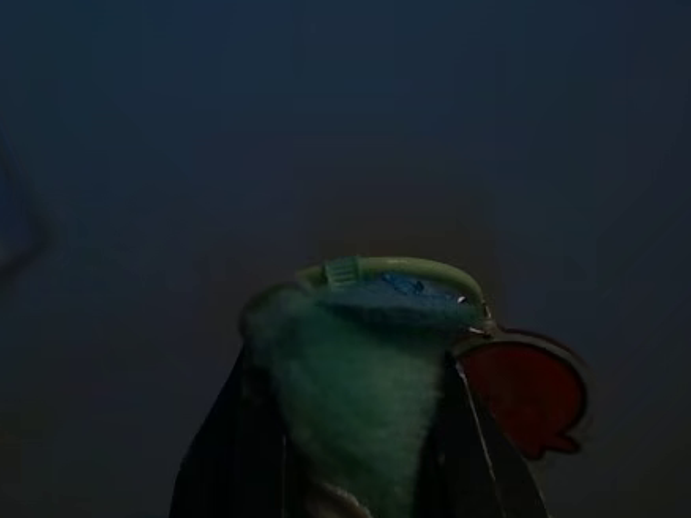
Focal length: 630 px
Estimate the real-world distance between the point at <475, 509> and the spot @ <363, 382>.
1.9cm

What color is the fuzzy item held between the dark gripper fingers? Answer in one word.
Green

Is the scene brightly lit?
No, the scene is very dark.

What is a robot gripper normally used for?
It is used to grasp and hold objects.

